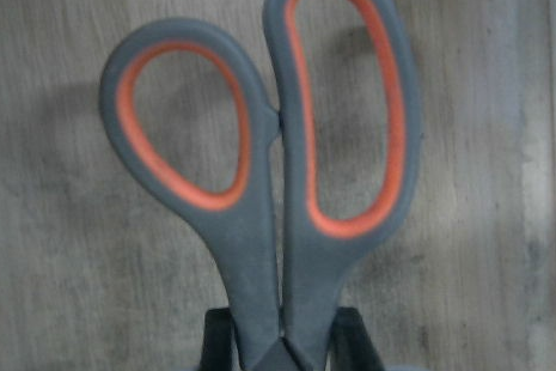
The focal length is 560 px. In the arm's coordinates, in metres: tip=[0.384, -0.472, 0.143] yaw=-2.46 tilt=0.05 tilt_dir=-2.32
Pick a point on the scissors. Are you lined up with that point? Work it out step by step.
Scissors: at (281, 339)
Spot straight below the gripper: (282, 344)
Error right in the picture ≈ -0.002 m
Error up in the picture ≈ 0.010 m
Picture right, in the arm's axes = (cos(yaw), sin(yaw)) = (cos(-2.46), sin(-2.46)) = (-0.777, -0.630)
Picture up, in the arm's axes = (-sin(yaw), cos(yaw)) = (0.630, -0.777)
Move = error right × picture right + error up × picture up = -0.002 × (-0.777, -0.630) + 0.010 × (0.630, -0.777) = (0.008, -0.007) m
Goal = tip + move = (0.384, -0.472) + (0.008, -0.007) = (0.392, -0.479) m
Distance to move = √(0.008² + (-0.007)²) = 0.011 m
Lined up (within 0.02 m)? 0.011 < 0.02, so yes
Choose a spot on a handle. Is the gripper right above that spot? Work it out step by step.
Handle: at (324, 244)
Spot straight below the gripper: (282, 344)
Error right in the picture ≈ 0.008 m
Error up in the picture ≈ 0.036 m
Picture right, in the arm's axes = (cos(yaw), sin(yaw)) = (cos(-2.46), sin(-2.46)) = (-0.777, -0.630)
Picture up, in the arm's axes = (-sin(yaw), cos(yaw)) = (0.630, -0.777)
Move = error right × picture right + error up × picture up = 0.008 × (-0.777, -0.630) + 0.036 × (0.630, -0.777) = (0.016, -0.033) m
Goal = tip + move = (0.384, -0.472) + (0.016, -0.033) = (0.400, -0.505) m
Distance to move = √(0.016² + (-0.033)²) = 0.037 m
Lined up (within 0.02 m)? 0.037 ≥ 0.02, so no
